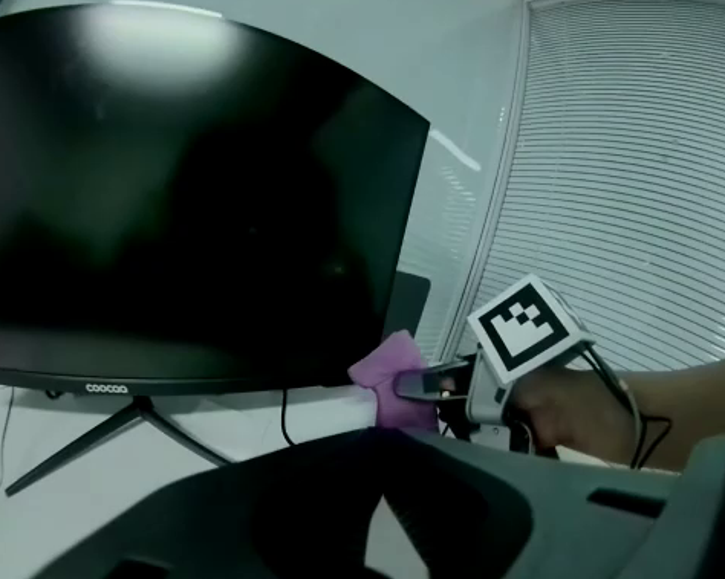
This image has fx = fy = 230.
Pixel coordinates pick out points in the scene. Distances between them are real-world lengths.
Pixel [221, 448] and pixel [481, 410] are 31cm apart.
Relative to the camera, pixel [575, 203] sits at a depth of 48cm.
Comparing pixel [562, 411] and pixel [335, 182], the more distant object is pixel [335, 182].
Pixel [481, 410] has a depth from the camera of 14cm.
The segment joining pixel [335, 182] and pixel [562, 411] has a length of 28cm.
In the comparison between pixel [508, 384] and pixel [221, 448], the closer to the camera is pixel [508, 384].
Pixel [338, 220] is at a depth of 24cm.
